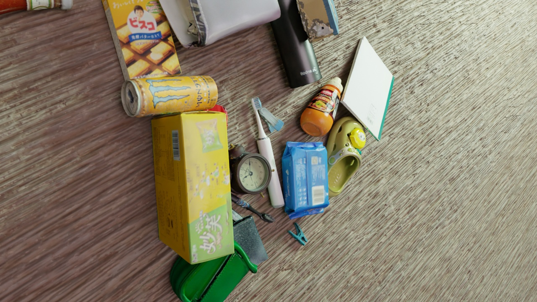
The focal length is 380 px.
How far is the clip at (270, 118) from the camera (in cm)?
76.3
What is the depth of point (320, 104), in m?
0.79
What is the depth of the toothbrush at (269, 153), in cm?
75.5
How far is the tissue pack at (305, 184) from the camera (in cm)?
79.2
